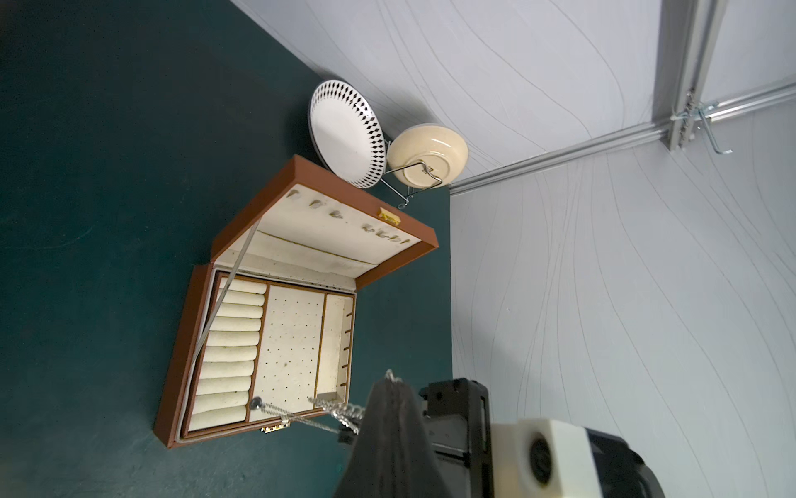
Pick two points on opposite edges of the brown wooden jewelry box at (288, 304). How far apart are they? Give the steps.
True size ≈ 28.8 cm
Edge pixels: (209, 438), (357, 188)
Apparent size = √((357 − 209)² + (438 − 188)²) = 291 px
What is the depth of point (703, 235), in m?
0.573
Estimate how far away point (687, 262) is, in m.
0.579
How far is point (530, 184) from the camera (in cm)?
83.5
